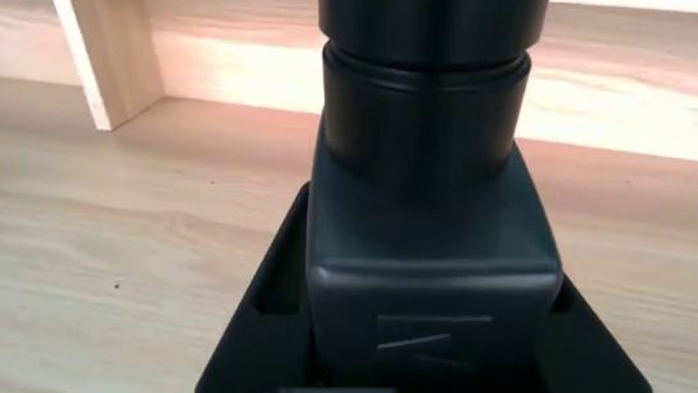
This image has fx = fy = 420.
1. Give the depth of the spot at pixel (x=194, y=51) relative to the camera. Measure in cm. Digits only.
49.8
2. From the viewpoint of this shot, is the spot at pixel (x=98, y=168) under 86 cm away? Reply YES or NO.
YES
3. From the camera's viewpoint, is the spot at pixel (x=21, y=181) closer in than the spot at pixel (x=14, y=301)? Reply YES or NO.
NO
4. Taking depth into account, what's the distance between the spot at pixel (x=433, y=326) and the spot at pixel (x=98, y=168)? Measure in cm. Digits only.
41.4
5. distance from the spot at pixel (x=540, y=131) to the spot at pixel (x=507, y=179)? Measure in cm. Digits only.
41.3
